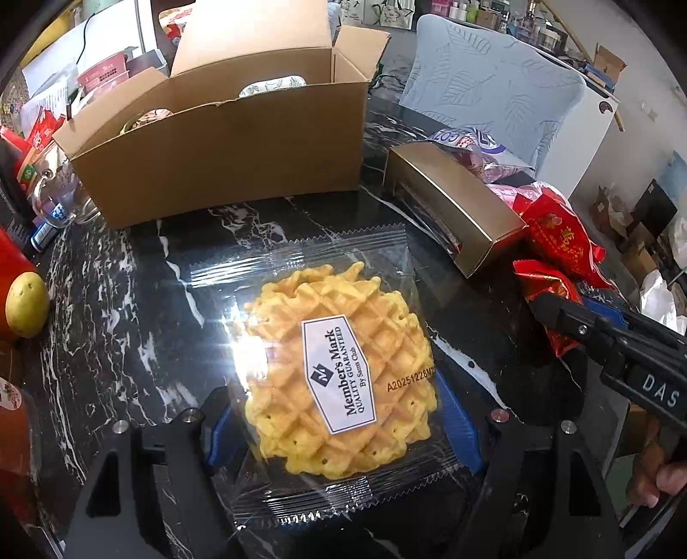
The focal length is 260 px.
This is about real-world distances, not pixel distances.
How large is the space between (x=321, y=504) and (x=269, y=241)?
15.0 cm

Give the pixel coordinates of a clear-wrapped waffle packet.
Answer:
[335, 370]

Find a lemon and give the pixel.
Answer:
(26,310)

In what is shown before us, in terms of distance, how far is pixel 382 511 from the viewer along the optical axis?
0.087 m

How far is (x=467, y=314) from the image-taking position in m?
0.140

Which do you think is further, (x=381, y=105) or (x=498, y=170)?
(x=381, y=105)

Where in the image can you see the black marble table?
(107, 323)

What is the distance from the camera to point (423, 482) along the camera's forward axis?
0.093 m

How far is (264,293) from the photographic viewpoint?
0.106 m

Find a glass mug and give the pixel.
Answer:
(56, 202)

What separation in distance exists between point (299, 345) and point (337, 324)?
0.054ft

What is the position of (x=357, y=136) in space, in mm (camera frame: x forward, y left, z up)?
(151, -10, 101)

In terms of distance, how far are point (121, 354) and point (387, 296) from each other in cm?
16.2

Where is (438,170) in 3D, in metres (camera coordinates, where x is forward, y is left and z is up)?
(0.151, -0.063, 0.078)

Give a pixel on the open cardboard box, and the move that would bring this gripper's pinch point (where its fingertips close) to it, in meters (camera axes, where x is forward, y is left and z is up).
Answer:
(223,151), offset (0.008, 0.075, 0.123)

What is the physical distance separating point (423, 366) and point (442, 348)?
3.7cm

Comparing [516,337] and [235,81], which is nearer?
[516,337]

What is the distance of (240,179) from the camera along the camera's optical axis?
16.3cm

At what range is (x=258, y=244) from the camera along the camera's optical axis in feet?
0.531

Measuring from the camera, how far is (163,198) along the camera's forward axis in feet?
0.519

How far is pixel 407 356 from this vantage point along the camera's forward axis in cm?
10.0

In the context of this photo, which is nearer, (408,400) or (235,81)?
(408,400)
